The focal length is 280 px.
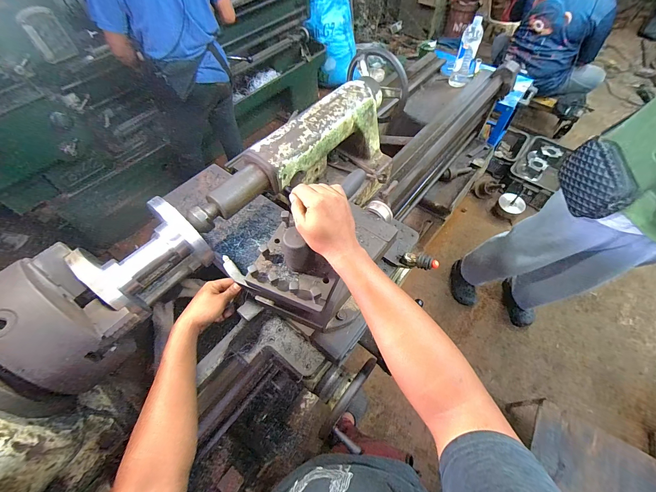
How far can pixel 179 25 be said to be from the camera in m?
1.103

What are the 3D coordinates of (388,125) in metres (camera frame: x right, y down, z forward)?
(0.299, -0.594, 1.400)

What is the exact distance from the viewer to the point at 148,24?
1.070 metres

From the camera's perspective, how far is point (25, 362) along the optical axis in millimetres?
407

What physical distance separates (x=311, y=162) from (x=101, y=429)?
722mm

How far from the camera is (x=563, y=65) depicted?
194.6 cm

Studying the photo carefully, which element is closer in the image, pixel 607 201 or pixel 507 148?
pixel 607 201

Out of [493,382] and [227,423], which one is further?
[493,382]

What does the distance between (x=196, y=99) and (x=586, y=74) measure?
256.2 centimetres

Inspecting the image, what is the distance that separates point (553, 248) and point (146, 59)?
1.788m

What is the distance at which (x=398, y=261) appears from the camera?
0.736 metres

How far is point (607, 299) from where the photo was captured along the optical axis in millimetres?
1597

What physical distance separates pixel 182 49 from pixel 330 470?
150.2 cm

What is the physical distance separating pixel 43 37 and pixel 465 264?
2240 millimetres

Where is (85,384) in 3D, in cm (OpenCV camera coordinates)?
(-40.4, 23.0, 47.2)

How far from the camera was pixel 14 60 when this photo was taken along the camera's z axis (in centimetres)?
109.8

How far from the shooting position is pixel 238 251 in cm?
69.0

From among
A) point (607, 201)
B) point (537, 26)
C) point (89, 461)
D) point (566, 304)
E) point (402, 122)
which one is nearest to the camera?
point (89, 461)

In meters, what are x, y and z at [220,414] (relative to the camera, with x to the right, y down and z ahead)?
(-0.284, 0.444, 0.748)

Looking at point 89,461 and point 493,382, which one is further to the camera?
point 493,382

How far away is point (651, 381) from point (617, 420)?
0.288m

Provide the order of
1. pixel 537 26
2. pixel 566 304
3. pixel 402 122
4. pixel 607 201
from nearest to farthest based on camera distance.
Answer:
1. pixel 607 201
2. pixel 402 122
3. pixel 566 304
4. pixel 537 26

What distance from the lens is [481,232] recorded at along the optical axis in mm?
1925
